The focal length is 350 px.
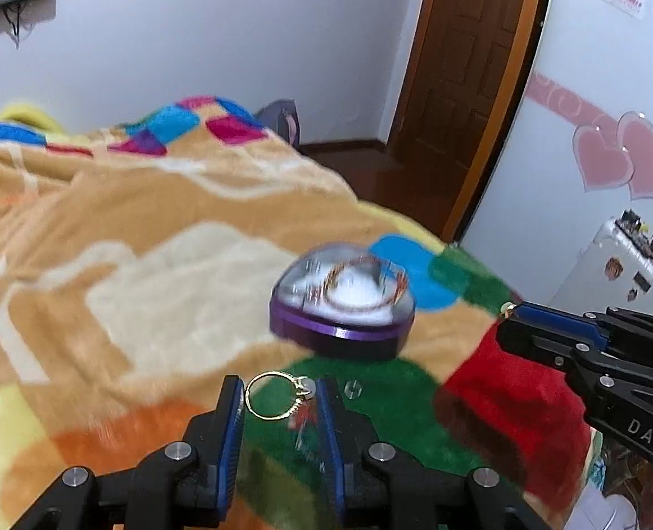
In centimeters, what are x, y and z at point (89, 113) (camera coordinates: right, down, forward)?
(-90.9, -64.0, 104.3)

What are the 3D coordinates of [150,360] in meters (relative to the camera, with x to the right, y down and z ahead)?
(-0.115, 0.062, 0.200)

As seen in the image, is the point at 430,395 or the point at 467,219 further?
the point at 467,219

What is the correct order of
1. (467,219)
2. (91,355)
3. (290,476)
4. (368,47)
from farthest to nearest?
(368,47) > (467,219) > (91,355) > (290,476)

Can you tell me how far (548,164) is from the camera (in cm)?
93.8

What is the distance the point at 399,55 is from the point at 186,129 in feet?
5.81

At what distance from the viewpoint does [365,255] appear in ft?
0.93

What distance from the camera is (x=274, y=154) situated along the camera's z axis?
2.216ft

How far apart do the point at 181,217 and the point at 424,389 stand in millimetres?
257

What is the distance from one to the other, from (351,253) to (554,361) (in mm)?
186

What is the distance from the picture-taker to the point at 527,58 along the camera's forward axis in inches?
32.74

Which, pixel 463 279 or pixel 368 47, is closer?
pixel 463 279

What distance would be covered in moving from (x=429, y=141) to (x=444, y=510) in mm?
2140

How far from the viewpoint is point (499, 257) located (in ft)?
3.94

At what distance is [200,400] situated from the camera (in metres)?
0.18

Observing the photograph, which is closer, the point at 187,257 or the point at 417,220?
the point at 187,257

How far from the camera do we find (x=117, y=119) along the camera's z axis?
1.15 metres

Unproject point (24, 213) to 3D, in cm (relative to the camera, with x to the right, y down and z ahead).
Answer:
(-38.6, -8.2, 31.9)

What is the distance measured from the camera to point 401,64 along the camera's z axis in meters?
1.89

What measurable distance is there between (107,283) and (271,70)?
5.141ft

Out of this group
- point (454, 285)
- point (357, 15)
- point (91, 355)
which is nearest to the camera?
point (91, 355)

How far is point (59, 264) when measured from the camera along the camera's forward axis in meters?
0.23

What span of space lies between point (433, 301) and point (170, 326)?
21.5 cm
